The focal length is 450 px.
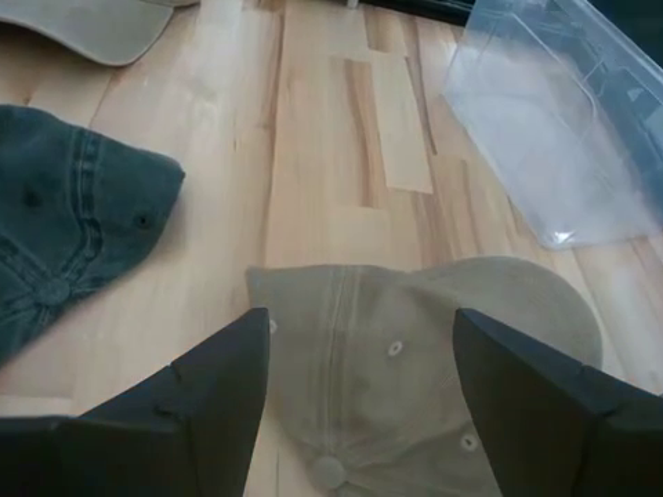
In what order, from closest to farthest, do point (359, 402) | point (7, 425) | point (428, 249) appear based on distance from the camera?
point (7, 425), point (359, 402), point (428, 249)

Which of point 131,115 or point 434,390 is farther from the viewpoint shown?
point 131,115

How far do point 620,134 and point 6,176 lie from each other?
371mm

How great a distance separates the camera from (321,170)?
1.179 feet

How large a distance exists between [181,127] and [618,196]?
324 millimetres

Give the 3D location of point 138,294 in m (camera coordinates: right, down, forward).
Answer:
(-0.114, 0.027, 0.262)

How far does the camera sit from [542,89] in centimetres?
34.0

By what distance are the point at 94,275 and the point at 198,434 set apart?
0.756 feet

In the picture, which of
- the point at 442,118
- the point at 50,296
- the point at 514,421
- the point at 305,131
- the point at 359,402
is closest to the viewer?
the point at 514,421

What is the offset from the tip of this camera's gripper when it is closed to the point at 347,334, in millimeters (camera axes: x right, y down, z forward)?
(-2, 22, 101)

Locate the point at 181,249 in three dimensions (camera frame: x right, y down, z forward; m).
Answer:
(-0.097, 0.000, 0.287)

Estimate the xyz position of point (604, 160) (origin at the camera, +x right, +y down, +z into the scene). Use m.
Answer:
(0.185, -0.059, 0.304)

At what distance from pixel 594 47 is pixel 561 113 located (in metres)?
0.051

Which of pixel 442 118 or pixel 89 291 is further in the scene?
pixel 442 118

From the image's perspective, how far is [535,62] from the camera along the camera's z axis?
1.118 feet

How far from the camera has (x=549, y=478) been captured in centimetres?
7.0

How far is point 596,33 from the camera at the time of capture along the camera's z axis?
0.283 m

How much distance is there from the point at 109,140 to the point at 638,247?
0.430 m

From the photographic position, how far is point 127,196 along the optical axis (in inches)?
10.24

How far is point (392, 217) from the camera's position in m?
0.348

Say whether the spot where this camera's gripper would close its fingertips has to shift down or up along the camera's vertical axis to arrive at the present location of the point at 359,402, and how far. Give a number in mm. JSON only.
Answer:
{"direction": "down", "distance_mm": 54}

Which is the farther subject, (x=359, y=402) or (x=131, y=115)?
(x=131, y=115)

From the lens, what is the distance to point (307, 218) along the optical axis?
32.6 centimetres

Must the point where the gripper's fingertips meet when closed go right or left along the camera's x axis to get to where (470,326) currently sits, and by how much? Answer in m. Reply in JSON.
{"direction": "right", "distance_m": 0.020}

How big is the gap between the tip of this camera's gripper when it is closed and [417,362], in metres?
0.120

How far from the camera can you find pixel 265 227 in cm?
31.3

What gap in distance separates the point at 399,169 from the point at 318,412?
0.232m
